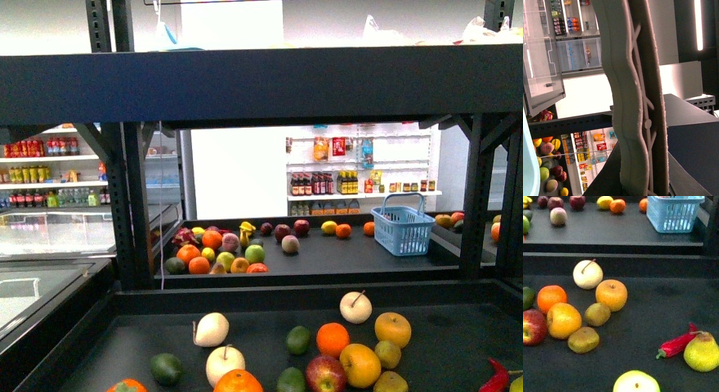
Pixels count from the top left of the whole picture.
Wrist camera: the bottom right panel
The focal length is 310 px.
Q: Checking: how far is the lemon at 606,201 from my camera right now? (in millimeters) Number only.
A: 1656
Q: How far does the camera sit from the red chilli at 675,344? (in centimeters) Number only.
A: 72.2
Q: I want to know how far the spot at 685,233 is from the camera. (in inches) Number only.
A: 56.3
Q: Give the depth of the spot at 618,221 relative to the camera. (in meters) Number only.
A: 1.503
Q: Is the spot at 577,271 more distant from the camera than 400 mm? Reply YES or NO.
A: YES.
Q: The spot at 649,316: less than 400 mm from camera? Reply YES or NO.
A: NO.
